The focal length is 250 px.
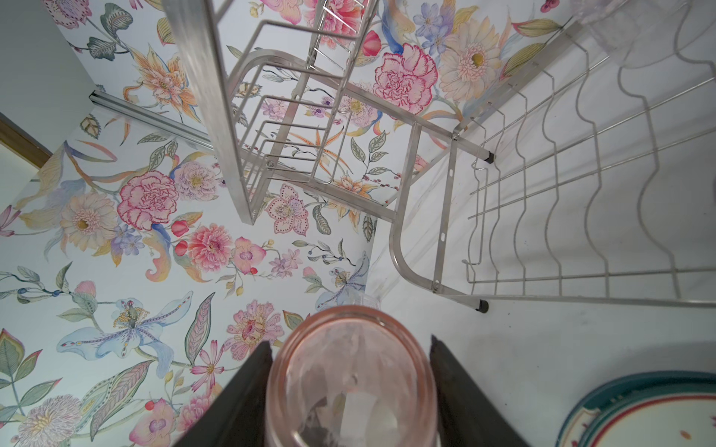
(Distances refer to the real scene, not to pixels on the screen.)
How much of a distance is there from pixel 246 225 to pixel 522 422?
745 millimetres

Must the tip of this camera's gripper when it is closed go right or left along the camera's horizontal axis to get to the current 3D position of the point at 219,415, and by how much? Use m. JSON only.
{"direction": "left", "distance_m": 0.031}

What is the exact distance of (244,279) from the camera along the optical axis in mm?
736

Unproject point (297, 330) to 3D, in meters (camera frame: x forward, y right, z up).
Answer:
(0.097, -0.020, -0.043)

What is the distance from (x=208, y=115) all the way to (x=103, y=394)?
801 millimetres

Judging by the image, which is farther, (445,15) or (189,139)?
(189,139)

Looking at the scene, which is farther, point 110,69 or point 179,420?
point 110,69

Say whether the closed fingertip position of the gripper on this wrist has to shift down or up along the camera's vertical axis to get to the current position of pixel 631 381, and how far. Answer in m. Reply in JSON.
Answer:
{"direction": "down", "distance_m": 0.059}

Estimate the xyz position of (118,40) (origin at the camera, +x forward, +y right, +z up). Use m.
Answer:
(0.592, -0.544, 0.380)

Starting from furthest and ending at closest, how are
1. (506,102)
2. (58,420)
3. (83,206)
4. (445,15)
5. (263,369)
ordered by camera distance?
(83,206) > (58,420) > (506,102) > (445,15) > (263,369)

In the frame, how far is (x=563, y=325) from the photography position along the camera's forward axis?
24.7cm

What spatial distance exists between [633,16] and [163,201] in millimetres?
938

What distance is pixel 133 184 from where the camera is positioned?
721 mm

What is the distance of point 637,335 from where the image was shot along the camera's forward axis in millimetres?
198

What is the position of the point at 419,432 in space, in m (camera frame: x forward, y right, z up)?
(0.071, 0.020, -0.059)

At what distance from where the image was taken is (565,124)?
0.311 meters

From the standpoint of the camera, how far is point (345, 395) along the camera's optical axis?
3.26 inches

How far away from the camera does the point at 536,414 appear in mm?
245

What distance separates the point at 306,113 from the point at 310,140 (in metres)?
0.093

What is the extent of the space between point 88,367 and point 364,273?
725 millimetres

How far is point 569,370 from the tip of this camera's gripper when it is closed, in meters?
0.262

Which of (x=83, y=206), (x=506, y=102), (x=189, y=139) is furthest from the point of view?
(x=189, y=139)

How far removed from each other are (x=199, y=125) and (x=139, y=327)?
21.65 inches

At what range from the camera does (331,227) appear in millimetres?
876

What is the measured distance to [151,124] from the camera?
0.786 m

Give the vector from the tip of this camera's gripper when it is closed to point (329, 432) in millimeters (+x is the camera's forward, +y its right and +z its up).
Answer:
(-19, -5, -12)

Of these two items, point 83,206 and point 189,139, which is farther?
point 189,139
